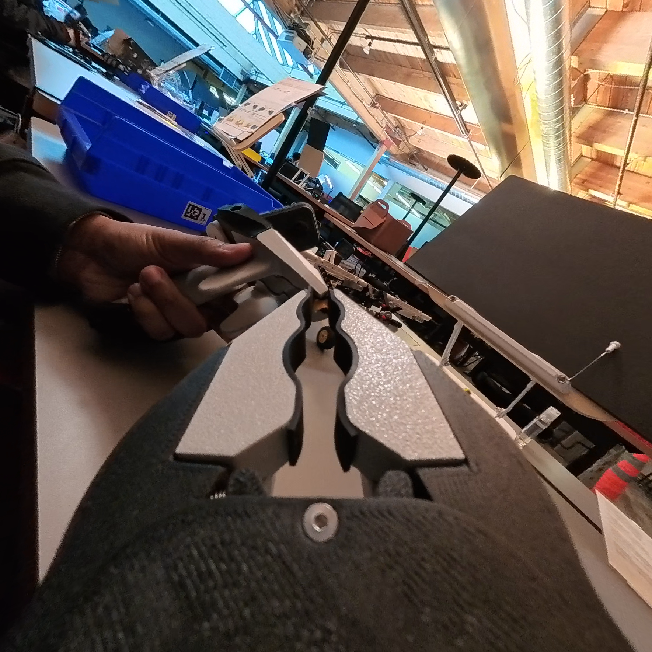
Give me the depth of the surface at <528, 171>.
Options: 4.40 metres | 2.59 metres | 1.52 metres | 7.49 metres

4.40 metres

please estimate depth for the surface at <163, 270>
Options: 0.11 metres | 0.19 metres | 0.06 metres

0.19 metres

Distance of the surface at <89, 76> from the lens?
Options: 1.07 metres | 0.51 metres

1.07 metres

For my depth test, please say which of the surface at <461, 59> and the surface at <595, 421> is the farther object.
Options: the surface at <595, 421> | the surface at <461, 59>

the surface at <461, 59>

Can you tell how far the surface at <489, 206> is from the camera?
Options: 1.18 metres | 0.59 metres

0.59 metres

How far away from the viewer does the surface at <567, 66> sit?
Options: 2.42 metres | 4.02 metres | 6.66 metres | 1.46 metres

2.42 metres

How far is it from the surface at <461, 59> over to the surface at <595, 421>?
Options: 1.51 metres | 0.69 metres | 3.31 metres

3.31 metres

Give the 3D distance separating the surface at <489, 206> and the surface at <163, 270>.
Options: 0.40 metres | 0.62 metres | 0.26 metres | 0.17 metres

0.62 metres

